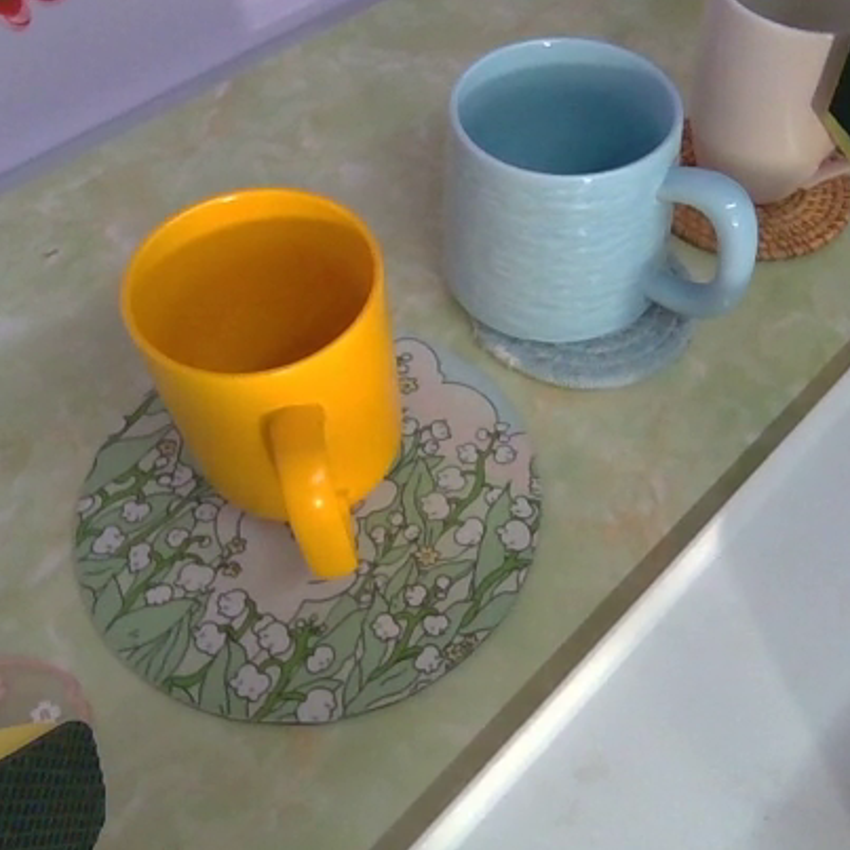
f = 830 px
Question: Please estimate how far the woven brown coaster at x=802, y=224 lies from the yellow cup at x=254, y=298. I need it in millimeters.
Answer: 266 millimeters.

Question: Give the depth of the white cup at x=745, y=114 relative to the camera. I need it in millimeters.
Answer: 365 millimeters.

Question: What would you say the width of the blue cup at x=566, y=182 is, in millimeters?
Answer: 114 millimeters.

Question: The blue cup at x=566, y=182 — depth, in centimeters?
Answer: 29.4 centimeters.

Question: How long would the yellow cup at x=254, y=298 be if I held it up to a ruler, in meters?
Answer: 0.115 meters.

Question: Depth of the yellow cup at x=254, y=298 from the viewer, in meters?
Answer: 0.307 meters.

